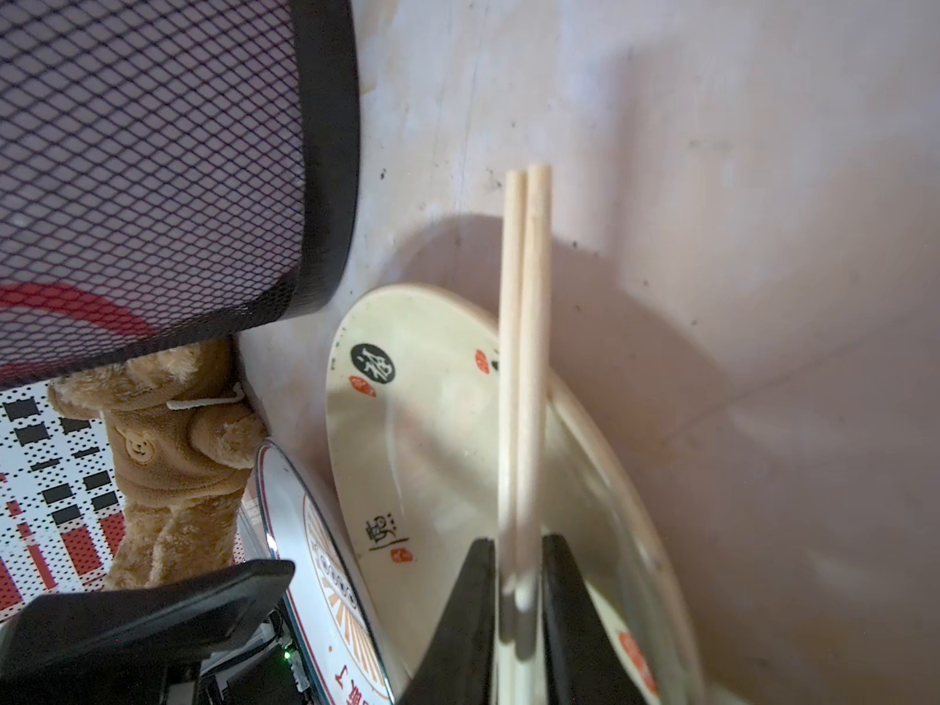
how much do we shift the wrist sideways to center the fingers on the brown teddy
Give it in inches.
left: 11.1
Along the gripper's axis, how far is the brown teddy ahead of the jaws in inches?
8.2
